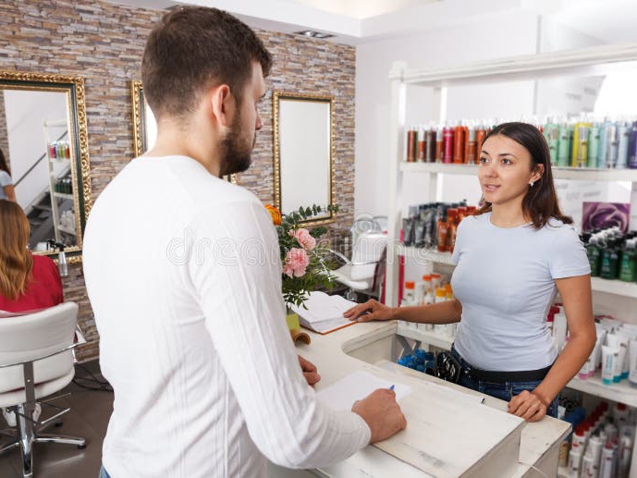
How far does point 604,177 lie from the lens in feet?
6.19

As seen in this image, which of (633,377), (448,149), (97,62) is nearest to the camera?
(633,377)

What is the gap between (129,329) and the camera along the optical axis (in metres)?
0.74

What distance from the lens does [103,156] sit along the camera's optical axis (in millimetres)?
3528

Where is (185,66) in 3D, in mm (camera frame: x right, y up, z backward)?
(-199, 259, -748)

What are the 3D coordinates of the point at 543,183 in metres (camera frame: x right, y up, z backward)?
(0.70, 0.17, -1.58)

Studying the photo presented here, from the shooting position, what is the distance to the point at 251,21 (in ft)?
13.3

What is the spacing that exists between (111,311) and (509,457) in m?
0.83

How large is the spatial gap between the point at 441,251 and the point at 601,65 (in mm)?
987

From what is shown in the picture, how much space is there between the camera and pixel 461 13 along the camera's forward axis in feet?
13.6

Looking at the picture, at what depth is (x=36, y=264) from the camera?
2.65 metres

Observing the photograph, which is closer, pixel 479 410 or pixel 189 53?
pixel 189 53

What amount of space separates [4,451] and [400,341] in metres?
2.17

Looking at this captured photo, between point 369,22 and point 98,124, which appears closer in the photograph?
point 98,124

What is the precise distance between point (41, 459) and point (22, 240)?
1150 millimetres

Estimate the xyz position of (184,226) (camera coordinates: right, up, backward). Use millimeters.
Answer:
(-173, 17, -644)

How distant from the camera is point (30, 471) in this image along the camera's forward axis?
244 centimetres

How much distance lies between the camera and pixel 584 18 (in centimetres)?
432

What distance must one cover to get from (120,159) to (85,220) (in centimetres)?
51

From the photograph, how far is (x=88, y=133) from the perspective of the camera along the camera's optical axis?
343cm

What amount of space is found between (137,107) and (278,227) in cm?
264

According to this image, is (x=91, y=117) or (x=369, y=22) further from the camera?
(x=369, y=22)

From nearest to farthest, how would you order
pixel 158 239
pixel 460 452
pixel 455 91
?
pixel 158 239 < pixel 460 452 < pixel 455 91
